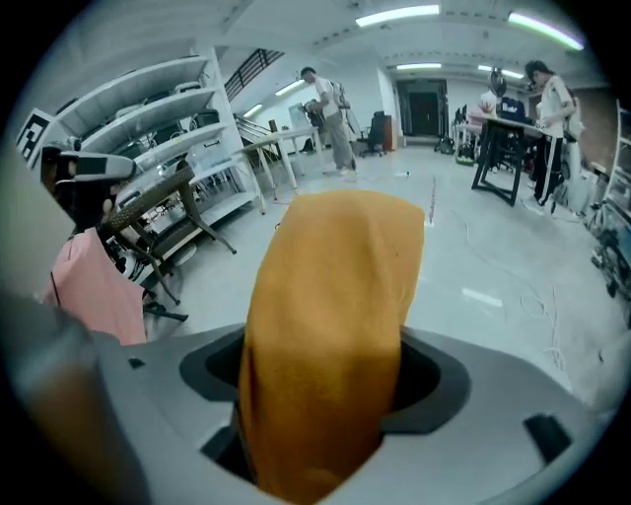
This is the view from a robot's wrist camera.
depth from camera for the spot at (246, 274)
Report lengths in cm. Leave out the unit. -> 84.3
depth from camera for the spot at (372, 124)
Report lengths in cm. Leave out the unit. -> 291.3
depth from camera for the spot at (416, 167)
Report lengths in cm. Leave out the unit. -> 188.4
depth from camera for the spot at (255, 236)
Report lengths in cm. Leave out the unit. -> 118.9
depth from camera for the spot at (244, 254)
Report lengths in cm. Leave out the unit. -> 101.8
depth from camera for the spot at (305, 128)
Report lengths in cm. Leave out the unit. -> 177.4
